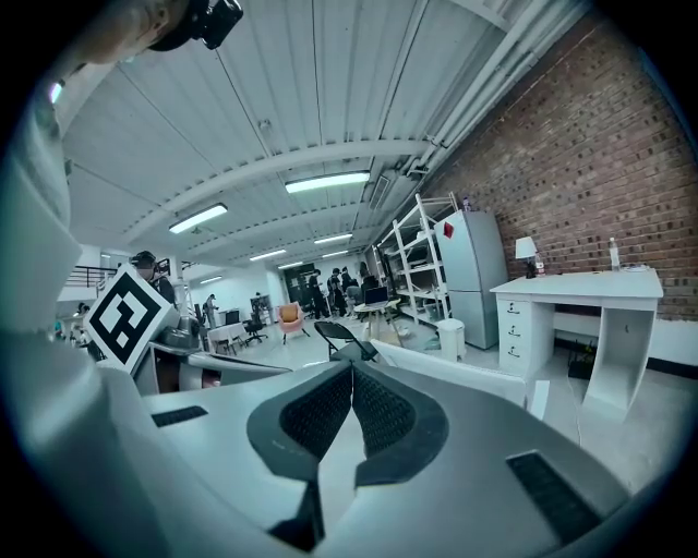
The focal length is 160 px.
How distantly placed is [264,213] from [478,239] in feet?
12.149

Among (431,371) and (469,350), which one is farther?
(469,350)

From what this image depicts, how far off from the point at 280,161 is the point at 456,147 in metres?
2.351

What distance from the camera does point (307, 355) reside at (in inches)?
98.39

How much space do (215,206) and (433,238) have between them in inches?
122.20

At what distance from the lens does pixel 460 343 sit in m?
1.441

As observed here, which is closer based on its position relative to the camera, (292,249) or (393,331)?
(393,331)

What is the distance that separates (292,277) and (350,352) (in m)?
3.626

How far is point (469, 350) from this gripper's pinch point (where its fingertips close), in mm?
2055

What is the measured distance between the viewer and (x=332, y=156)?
5.950 feet

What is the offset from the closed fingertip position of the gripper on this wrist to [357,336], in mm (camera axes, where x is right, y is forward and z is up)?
(74, 2741, -927)

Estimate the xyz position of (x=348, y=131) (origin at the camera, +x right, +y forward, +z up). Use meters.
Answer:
(-0.062, 1.621, 1.879)

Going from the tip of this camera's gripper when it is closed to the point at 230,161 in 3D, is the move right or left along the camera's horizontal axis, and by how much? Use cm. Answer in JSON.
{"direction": "left", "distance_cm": 156.4}

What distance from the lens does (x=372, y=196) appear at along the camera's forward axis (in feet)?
10.343

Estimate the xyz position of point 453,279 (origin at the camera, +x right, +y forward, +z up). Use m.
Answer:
(1.172, 1.756, 0.024)

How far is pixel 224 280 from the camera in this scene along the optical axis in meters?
4.260

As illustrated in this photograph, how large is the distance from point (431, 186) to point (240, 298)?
5.483 meters

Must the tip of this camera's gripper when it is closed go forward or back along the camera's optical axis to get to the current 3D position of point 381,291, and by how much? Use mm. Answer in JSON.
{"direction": "forward", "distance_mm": 1869}

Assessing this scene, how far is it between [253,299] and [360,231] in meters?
3.753

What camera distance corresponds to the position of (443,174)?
210.1cm

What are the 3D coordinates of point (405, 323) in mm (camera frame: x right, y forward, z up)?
(1006, 3060, -810)

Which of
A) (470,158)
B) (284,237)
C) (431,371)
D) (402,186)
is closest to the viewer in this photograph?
(431,371)

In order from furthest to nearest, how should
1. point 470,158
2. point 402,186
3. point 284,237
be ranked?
point 284,237 → point 402,186 → point 470,158

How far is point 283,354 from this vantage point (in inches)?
106.04

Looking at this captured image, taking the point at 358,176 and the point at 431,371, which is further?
the point at 358,176

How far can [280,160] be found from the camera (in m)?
1.715

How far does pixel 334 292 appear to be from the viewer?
4.503 meters
